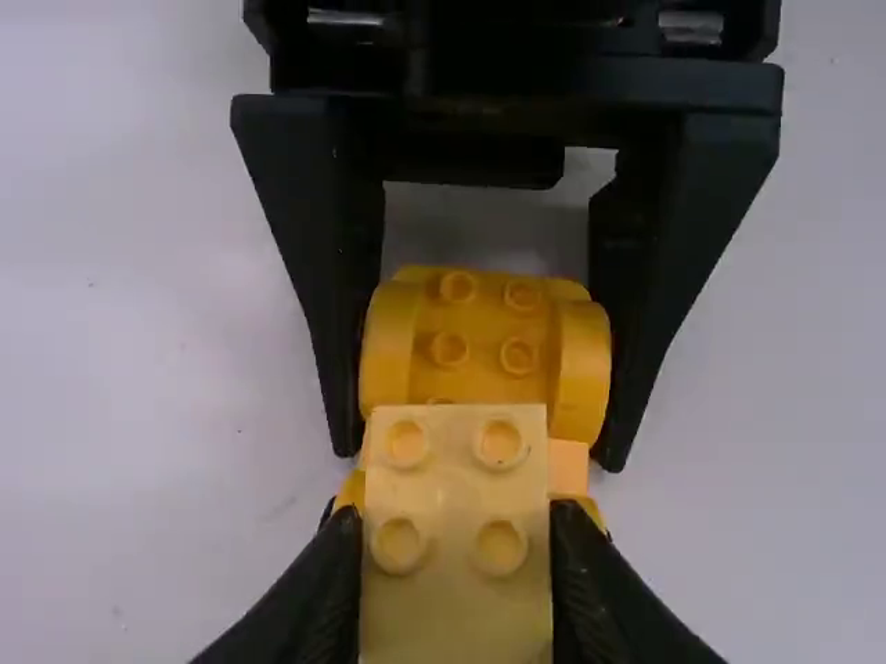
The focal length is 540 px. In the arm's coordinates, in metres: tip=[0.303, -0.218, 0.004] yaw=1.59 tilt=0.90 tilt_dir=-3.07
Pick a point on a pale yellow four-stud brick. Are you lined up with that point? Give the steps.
Pale yellow four-stud brick: at (454, 596)
Spot straight below the gripper: (457, 533)
Gap right in the image ≈ 0.000 m
Gap up in the image ≈ -0.010 m
Image right, in the arm's axes = (cos(yaw), sin(yaw)) = (cos(1.59), sin(1.59)) = (-0.019, 1.000)
Image up, in the arm's axes = (-sin(yaw), cos(yaw)) = (-1.000, -0.019)
Move = gap right × image right + gap up × image up = 0.000 × (-0.019, 1.000) + (-0.010) × (-1.000, -0.019) = (0.010, 0.000) m
Target = tip + move = (0.303, -0.218) + (0.010, 0.000) = (0.313, -0.218) m
Distance to move = √(0.010² + 0.000²) = 0.010 m
Lined up (within 0.02 m)? 0.010 < 0.02, so yes
